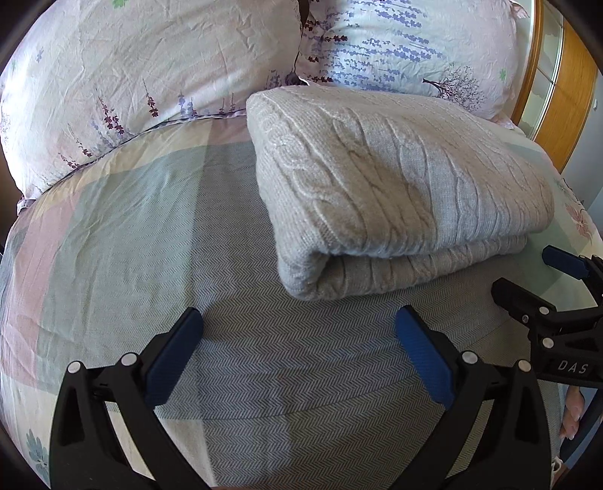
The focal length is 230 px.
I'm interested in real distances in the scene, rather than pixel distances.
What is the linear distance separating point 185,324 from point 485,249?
17.3 cm

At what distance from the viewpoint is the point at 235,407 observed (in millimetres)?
81

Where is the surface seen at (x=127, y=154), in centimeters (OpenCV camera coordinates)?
(-21.0, -11.5, 21.0)

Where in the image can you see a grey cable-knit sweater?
(396, 189)

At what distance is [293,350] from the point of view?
0.098m

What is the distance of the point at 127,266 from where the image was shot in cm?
12.6

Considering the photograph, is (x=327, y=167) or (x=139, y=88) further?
(x=139, y=88)

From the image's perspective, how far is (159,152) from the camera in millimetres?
209

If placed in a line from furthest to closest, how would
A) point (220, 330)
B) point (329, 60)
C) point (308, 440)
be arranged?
point (329, 60) → point (220, 330) → point (308, 440)

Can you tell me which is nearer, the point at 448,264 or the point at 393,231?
the point at 393,231

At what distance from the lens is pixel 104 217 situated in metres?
0.157

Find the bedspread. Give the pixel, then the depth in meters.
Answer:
[132,234], 0.143 meters

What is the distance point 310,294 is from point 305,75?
0.975 feet

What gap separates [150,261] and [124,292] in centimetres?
2.8

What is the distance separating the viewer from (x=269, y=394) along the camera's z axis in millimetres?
86

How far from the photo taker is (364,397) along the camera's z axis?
8.5 centimetres

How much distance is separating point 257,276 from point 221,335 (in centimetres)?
3.6

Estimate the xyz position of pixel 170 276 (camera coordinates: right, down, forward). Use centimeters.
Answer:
(-7.6, 1.7, 12.2)

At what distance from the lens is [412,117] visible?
12.0cm
